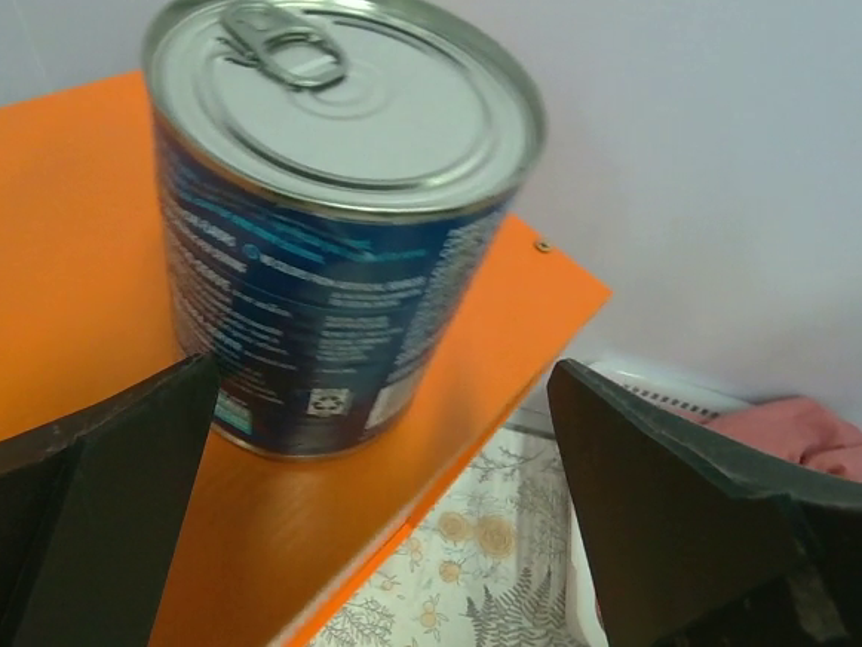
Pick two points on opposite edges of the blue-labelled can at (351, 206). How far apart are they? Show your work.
Actual size ≈ 7.5 cm
Endpoints: (165, 230), (518, 186)
Apparent size = √((518 - 165)² + (230 - 186)²) = 356 px
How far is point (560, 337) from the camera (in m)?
0.236
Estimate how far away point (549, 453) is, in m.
0.599
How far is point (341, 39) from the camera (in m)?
0.131
